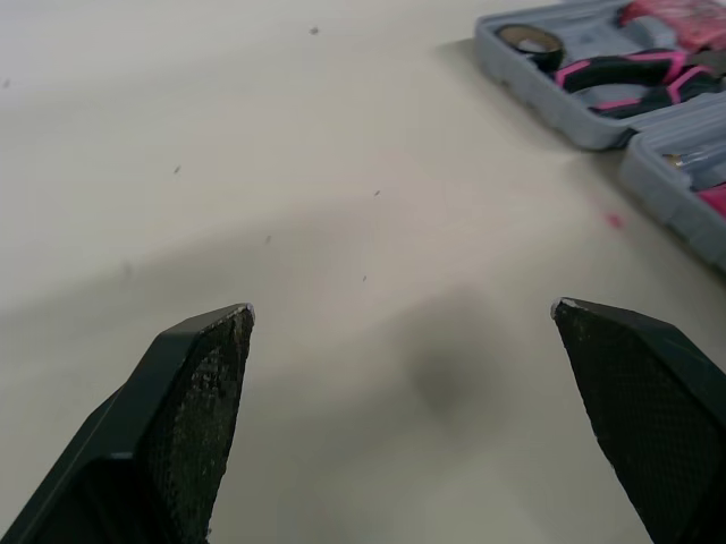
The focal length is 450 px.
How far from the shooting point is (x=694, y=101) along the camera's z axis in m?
0.222

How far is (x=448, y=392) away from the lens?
13.6cm

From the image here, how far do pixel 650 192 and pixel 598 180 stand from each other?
0.85 inches

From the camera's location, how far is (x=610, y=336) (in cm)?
8.1

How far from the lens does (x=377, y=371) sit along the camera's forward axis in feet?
0.454

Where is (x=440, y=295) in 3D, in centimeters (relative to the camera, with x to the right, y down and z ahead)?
(2.7, 0.7, 15.7)

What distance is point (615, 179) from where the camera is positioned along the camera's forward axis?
204 mm

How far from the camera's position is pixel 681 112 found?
0.215 metres

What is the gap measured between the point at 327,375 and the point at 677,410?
91 mm

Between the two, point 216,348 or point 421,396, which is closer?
point 216,348

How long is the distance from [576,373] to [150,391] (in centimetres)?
8.1

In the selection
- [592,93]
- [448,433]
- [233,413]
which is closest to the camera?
[233,413]

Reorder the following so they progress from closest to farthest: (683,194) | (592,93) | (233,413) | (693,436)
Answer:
(693,436) → (233,413) → (683,194) → (592,93)

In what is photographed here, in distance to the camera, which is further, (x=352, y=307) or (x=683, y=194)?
(x=683, y=194)

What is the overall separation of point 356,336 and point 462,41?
8.14 inches

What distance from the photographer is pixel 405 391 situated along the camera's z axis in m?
0.136

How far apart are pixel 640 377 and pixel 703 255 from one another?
14.3 cm

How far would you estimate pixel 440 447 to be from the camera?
12.5 cm

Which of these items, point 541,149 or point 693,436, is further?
point 541,149

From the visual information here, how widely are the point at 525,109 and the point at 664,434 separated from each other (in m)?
0.198

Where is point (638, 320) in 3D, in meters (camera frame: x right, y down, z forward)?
(0.049, 0.008, 0.079)

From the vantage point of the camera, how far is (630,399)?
0.075m

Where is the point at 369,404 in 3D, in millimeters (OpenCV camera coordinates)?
(1, 38, 132)
